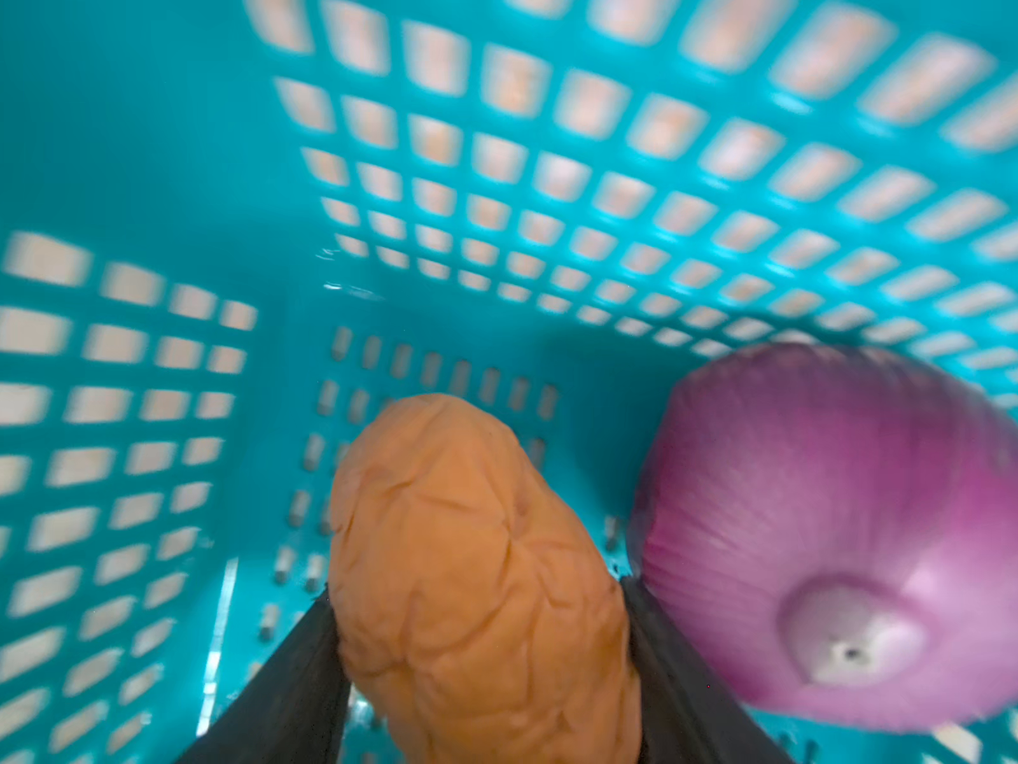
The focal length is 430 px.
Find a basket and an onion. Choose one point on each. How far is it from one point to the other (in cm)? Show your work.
Basket: pixel (215, 224), depth: about 8.9 cm
Onion: pixel (856, 521), depth: about 7.5 cm
Offset in the image plane: about 13.2 cm
Depth offset = 8.9 - 7.5 = 1.4 cm
Distance = sqrt(offset in the image plane^2 + depth offset^2) = sqrt(13.2^2 + 1.4^2) = 13.3 cm
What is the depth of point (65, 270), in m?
0.067
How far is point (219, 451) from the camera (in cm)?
10.9
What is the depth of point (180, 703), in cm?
11.3
